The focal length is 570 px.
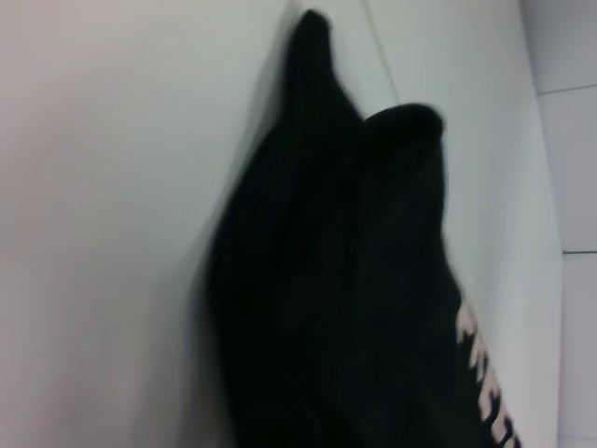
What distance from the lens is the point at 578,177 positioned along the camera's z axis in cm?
100.5

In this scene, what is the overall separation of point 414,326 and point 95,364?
174 millimetres

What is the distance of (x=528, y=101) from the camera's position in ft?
2.757

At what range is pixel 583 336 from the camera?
1.014 meters

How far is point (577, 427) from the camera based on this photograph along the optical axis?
3.020ft

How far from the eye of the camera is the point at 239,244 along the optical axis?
18.5 cm

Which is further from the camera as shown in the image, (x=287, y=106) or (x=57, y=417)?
(x=287, y=106)

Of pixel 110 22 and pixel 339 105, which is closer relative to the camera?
pixel 110 22

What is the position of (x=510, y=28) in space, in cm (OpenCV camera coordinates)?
(28.3, -25.8, 74.3)

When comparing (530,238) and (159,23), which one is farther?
(530,238)

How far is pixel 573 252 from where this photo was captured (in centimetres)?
112.9

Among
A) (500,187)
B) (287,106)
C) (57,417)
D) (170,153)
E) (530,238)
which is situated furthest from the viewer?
(530,238)

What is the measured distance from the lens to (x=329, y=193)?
216 millimetres

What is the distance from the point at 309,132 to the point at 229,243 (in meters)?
0.064

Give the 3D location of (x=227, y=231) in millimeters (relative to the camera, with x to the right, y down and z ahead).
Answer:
(-21, 1, 185)

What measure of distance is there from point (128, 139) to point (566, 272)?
3.688 ft

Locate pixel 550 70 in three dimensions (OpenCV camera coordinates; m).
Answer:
(0.397, -0.241, 0.882)

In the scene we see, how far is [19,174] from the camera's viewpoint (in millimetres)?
125

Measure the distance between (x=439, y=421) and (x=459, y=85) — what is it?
0.303 meters

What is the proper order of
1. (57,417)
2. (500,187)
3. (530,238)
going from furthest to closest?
(530,238), (500,187), (57,417)

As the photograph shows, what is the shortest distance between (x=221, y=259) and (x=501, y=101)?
55.7 cm

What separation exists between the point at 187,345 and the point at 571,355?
3.282ft

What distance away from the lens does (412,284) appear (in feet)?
0.895
